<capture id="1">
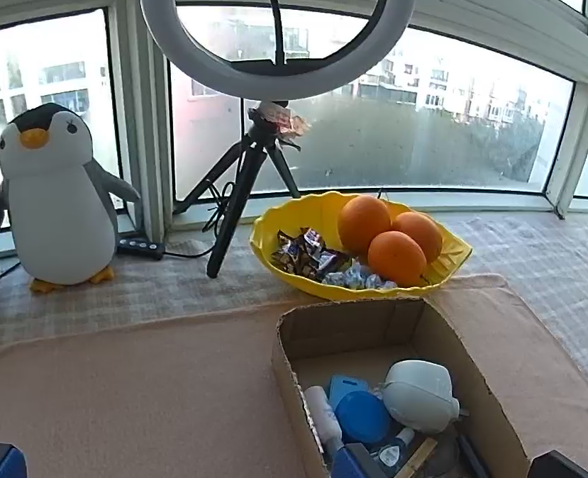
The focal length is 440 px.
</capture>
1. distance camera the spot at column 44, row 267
~0.431 m
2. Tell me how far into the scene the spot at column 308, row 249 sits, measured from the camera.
~0.517 m
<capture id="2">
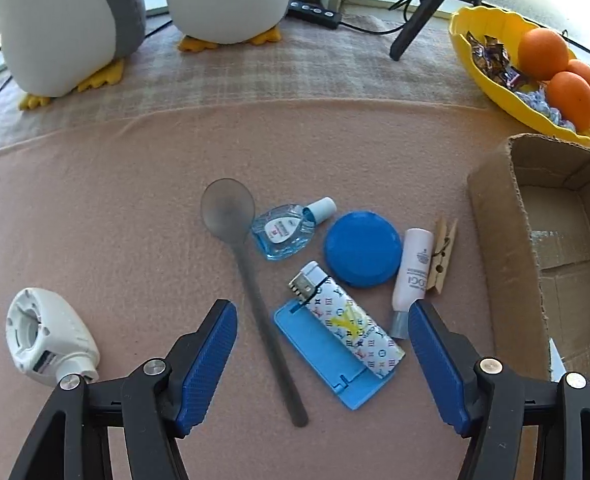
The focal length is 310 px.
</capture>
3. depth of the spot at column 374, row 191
~0.216 m
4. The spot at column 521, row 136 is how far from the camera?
~0.162 m
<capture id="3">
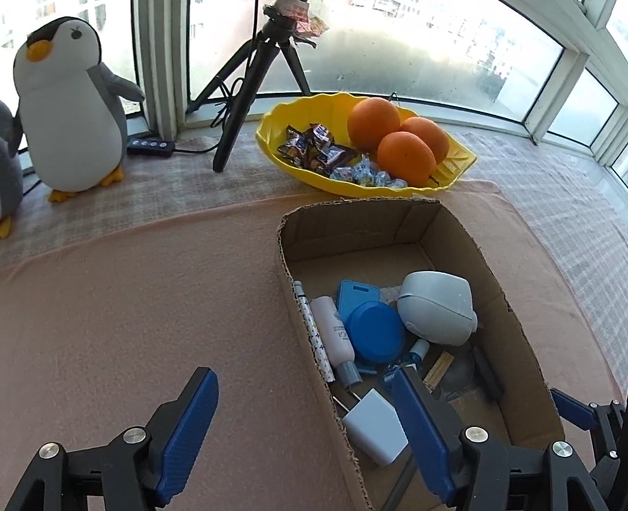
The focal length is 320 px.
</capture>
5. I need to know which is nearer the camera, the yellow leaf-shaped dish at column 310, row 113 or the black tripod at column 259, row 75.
the black tripod
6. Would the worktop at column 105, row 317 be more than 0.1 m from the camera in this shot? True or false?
true
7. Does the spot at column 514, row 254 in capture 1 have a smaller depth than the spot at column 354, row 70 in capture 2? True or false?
false
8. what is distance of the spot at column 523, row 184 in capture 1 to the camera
~0.885 m
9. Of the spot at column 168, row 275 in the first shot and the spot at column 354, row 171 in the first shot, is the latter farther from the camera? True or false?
true
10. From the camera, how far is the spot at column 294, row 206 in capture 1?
~0.585 m
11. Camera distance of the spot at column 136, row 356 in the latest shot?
~0.209 m
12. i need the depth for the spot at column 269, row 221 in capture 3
~0.313 m
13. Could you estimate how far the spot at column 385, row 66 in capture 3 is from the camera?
~0.466 m
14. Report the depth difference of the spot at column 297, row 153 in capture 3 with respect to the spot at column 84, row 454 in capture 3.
~0.283 m
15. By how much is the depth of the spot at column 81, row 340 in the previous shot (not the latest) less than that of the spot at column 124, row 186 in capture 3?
0.166 m
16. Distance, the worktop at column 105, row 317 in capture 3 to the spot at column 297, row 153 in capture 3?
~0.255 m
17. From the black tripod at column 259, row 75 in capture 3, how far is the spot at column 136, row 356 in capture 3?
~0.299 m
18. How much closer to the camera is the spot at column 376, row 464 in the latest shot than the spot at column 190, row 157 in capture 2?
0.035 m
